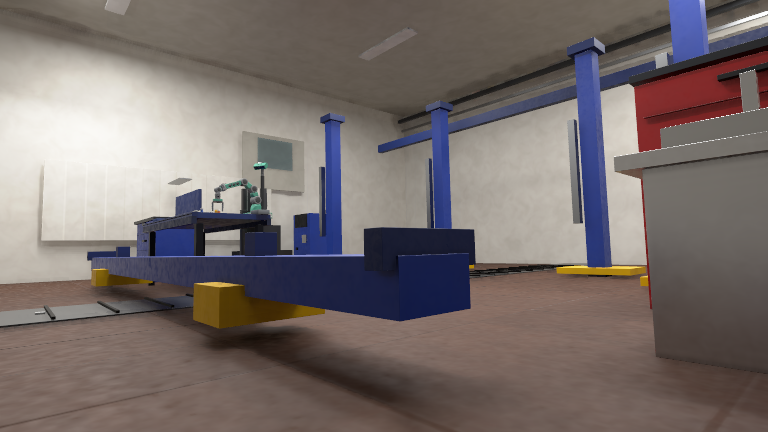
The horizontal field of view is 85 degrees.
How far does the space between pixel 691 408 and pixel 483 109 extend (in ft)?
34.927

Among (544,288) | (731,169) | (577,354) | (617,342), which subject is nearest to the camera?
(731,169)

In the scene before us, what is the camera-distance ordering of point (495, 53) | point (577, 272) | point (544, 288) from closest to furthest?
point (544, 288) → point (577, 272) → point (495, 53)

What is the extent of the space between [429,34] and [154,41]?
541.2 cm

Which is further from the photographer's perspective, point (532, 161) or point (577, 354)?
point (532, 161)

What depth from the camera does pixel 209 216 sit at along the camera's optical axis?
4.301 metres

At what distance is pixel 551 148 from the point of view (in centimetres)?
957.0

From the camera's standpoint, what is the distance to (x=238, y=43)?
27.469 feet

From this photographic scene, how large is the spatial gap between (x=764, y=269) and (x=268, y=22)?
8.034 meters

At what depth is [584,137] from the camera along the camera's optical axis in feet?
18.259

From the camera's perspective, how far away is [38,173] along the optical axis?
7.189 m

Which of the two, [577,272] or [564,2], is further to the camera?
[564,2]

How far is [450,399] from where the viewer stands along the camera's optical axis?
1157mm

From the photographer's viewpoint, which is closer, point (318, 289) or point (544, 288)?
point (318, 289)

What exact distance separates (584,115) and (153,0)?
697.6 cm

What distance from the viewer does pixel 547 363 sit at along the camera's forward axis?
1487 millimetres

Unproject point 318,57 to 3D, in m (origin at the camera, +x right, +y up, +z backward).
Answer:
(-1.422, 3.440, -9.060)

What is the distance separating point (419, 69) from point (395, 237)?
30.619 feet

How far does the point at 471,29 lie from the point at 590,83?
10.778ft

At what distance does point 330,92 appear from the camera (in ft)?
36.362

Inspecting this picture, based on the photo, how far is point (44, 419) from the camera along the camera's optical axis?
1.082 metres

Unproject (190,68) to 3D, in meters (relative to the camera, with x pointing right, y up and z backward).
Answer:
(-4.179, 3.185, -9.015)

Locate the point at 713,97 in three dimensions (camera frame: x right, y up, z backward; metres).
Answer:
(1.928, 0.693, -2.443)
